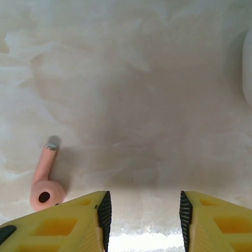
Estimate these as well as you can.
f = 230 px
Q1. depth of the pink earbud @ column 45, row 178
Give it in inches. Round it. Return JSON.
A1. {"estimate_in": 4}

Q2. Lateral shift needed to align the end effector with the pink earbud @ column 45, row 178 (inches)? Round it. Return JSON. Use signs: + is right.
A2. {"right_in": -2}

